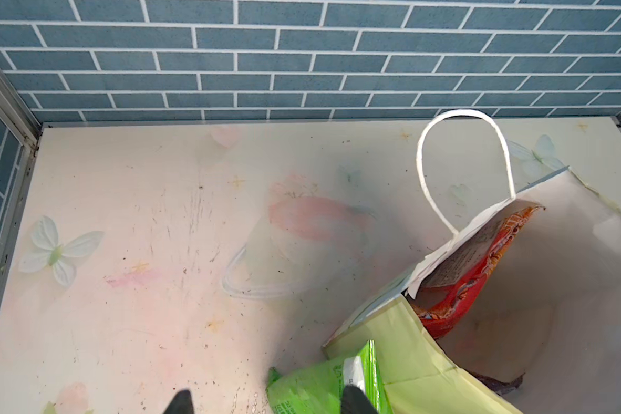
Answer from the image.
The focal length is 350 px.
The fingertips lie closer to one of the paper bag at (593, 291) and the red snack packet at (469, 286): the red snack packet.
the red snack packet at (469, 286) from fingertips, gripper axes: Right by 18.9 cm, down by 13.4 cm and forward by 19.5 cm.
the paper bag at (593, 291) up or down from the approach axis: Down.
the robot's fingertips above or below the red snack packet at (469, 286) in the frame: Below.
